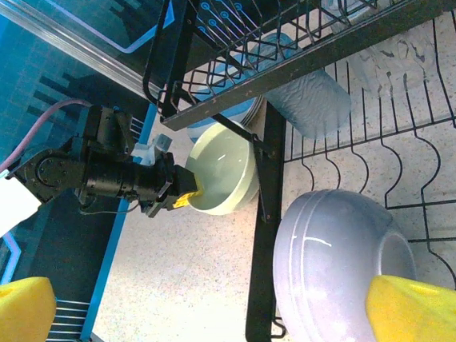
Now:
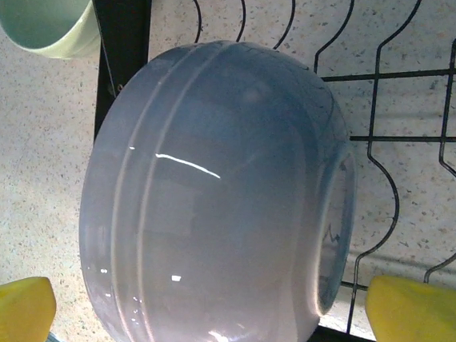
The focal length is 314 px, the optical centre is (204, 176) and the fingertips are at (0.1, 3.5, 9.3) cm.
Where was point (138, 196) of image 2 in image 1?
[299, 257]
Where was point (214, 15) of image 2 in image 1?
[320, 177]
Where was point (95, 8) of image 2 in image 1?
[257, 172]
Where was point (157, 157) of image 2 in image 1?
[304, 239]
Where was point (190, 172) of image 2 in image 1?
[319, 244]
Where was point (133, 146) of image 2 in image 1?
[294, 235]
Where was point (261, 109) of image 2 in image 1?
[349, 216]
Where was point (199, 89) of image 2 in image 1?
[319, 208]
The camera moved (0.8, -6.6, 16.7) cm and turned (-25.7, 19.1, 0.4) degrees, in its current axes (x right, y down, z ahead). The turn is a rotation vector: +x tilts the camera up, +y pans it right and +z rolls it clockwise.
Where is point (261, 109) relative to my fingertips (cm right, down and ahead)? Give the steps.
In image 1: (349, 216)
Lens distortion: small
With the camera's turn undone = (349, 216) rotated by (25.7, -19.1, -0.4) degrees = (237, 72)
Parallax in y = 72 − 109 = -37 px
Pixels from centre = 72 − 176 = -104 px
Depth = (focal length × move down − pixels from centre × move ahead) ÷ parallax = (314 × (-6.6) − (-104) × 16.7) ÷ (-37) = (-2072.4 − (-1736.8)) ÷ (-37) = -335.6 ÷ (-37) = 9.1 cm
Right of the camera = (x − centre x) × depth ÷ focal length = (261 − 204) × 9.1 ÷ 314 = 1.7 cm
Down from the camera = (y − centre y) × depth ÷ focal length = (109 − 176) × 9.1 ÷ 314 = -1.9 cm
Offset = (right, down, depth) − fingertips = (1.7, -1.9, 9.1) − (0.1, 3.5, 9.3) = (1.6, -5.4, -0.2) cm
Would closing now pinch that exact spot? no
